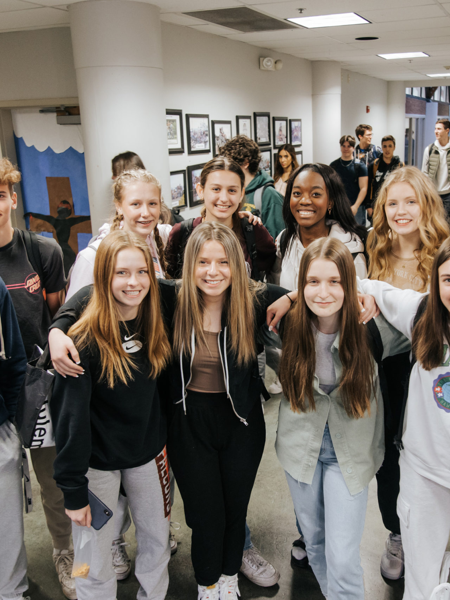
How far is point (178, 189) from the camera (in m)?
5.445
